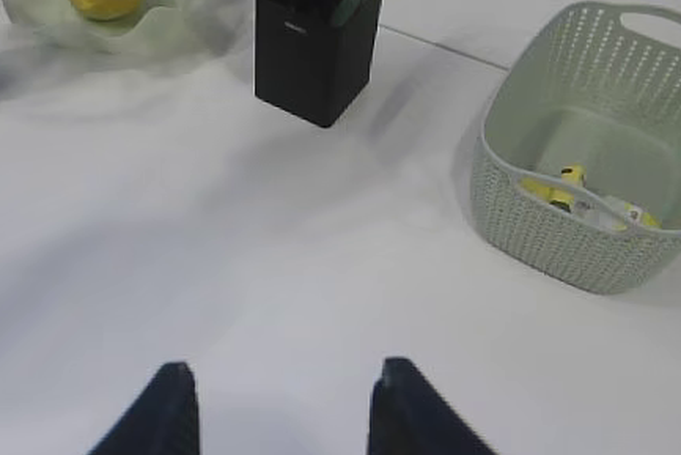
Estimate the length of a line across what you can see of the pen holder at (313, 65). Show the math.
Physical span ≈ 9.6 cm
Edges: (257, 29), (374, 48)
Span in pixels = √((374 - 257)² + (48 - 29)²) = 119 px
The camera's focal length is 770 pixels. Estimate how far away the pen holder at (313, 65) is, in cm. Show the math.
Distance from the camera = focal length · physical span / span in pixels = 770 · 9.6 / 119 = 62.1 cm
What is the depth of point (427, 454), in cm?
8.8
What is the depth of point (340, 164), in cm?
60.6
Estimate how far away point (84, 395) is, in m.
0.475
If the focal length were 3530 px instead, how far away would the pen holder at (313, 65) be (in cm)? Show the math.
Distance from the camera = focal length · physical span / span in pixels = 3530 · 9.6 / 119 = 284.8 cm
